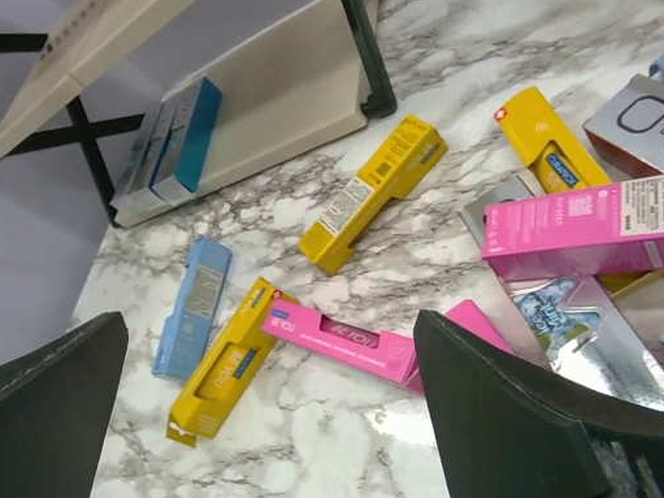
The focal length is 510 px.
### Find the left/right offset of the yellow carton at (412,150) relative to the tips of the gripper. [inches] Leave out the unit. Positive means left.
-4.6

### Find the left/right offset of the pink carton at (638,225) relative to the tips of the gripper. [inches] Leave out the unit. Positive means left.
-7.3

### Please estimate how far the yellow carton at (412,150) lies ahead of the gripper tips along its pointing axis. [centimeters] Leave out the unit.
27.3

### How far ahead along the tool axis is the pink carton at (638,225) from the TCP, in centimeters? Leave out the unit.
9.5

